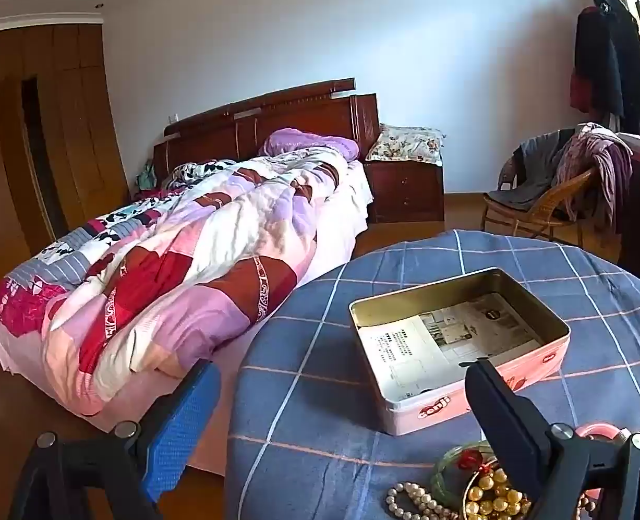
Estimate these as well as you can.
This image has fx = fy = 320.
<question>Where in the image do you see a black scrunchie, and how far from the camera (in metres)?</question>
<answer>This image doesn't seem to have a black scrunchie in it.</answer>
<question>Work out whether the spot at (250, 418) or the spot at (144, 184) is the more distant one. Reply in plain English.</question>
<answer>Looking at the spot at (250, 418) and the spot at (144, 184), the one further back is the spot at (144, 184).</answer>
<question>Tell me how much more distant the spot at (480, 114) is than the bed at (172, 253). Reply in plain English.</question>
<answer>From the camera, the spot at (480, 114) is more distant than the bed at (172, 253) by 1.21 metres.</answer>
